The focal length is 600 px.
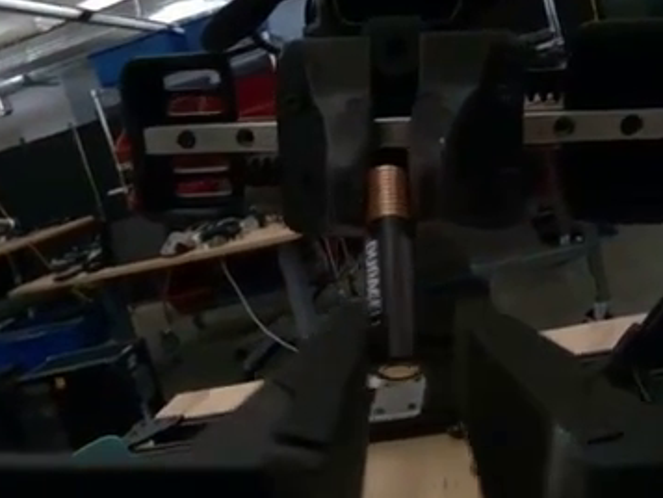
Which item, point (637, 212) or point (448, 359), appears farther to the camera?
point (448, 359)

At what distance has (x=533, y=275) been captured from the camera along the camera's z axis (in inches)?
121.38

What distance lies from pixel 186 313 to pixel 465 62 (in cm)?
359.2

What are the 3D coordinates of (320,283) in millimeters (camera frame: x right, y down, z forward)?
(-55, 173, 3115)

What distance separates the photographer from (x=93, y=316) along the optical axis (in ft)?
10.458

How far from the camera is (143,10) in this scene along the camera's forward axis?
178.16 inches

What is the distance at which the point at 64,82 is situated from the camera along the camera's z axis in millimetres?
4579

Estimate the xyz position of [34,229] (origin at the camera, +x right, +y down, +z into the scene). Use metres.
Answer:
(-1.846, -0.124, 3.770)

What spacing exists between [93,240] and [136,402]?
133.2 cm

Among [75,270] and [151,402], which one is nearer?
[151,402]

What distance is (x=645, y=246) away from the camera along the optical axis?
3.167 m

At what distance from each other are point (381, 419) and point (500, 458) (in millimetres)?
502

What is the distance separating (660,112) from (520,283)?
2.977m

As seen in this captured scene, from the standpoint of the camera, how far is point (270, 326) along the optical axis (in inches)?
120.58

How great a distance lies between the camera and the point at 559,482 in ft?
0.205

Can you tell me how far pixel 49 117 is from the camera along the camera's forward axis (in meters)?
4.649

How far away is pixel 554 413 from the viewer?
0.065 m

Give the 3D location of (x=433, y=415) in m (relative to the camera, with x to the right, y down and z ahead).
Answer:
(0.093, 0.150, 0.551)

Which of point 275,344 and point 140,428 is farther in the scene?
point 275,344

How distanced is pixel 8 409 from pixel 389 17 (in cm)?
274.4

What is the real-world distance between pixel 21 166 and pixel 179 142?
4550mm

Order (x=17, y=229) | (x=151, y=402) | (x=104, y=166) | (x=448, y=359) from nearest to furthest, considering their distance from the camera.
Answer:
1. (x=448, y=359)
2. (x=151, y=402)
3. (x=17, y=229)
4. (x=104, y=166)

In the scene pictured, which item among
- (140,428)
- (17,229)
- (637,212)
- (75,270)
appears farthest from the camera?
(17,229)
